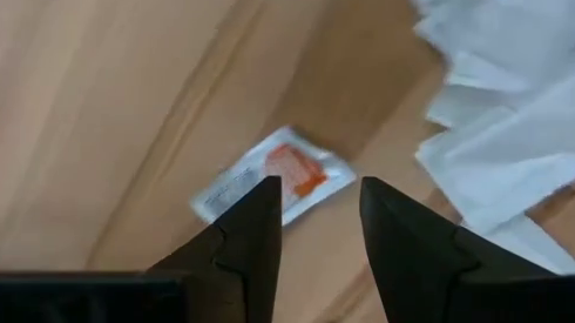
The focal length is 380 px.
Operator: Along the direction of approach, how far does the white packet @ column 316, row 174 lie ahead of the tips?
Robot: About 3.6 cm.
